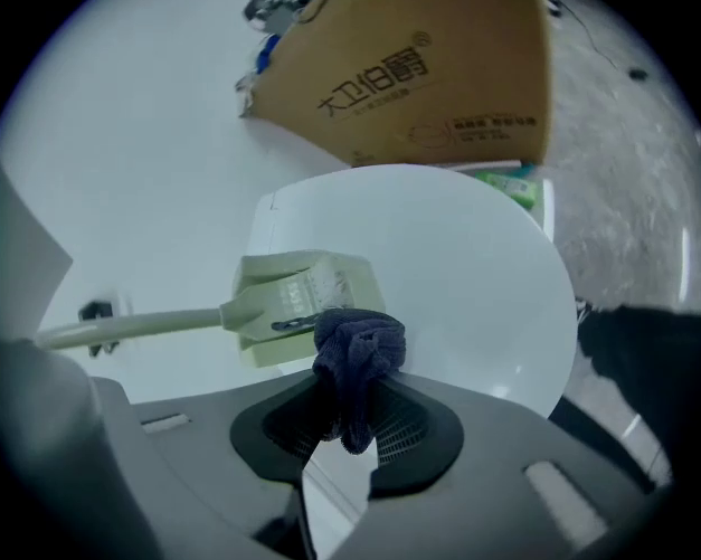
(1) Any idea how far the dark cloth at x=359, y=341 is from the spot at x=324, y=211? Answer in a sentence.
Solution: The dark cloth at x=359, y=341 and the spot at x=324, y=211 are 0.192 m apart.
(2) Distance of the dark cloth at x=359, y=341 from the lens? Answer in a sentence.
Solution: Measured from the camera, the dark cloth at x=359, y=341 is 0.093 m away.
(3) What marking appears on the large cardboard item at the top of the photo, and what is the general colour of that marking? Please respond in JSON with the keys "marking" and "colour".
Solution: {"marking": "printed Chinese characters", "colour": "dark"}
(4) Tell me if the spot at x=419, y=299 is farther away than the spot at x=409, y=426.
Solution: Yes
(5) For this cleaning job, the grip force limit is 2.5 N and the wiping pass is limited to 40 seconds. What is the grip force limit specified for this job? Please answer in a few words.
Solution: 2.5 N
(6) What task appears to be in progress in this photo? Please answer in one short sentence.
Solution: The gripper appears to be wiping a toilet with a dark cloth.
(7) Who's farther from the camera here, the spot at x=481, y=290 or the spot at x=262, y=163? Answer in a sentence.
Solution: Of the pair the spot at x=481, y=290 and the spot at x=262, y=163, the one farther out is the spot at x=262, y=163.
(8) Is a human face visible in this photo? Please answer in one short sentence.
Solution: No, there is no human face visible in the photo.
